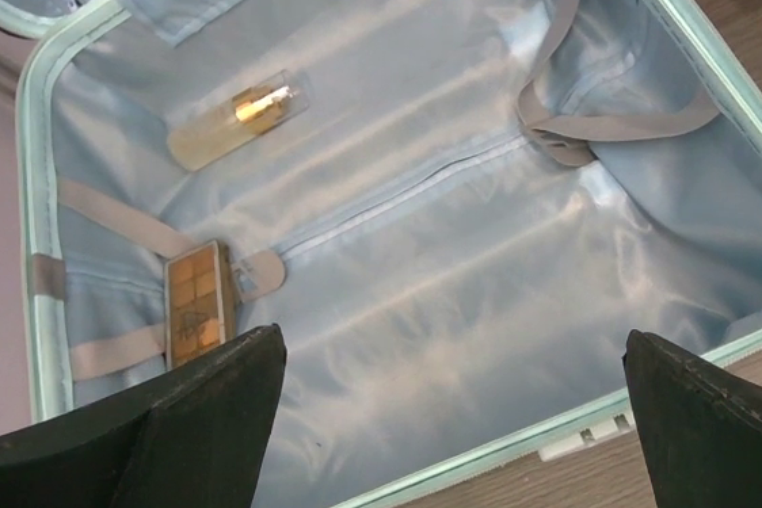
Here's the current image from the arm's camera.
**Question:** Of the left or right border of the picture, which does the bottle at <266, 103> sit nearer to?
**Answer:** left

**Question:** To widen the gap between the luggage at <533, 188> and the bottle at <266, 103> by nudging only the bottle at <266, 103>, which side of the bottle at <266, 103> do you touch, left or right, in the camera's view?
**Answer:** right

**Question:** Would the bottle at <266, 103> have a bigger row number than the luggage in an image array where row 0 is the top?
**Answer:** no

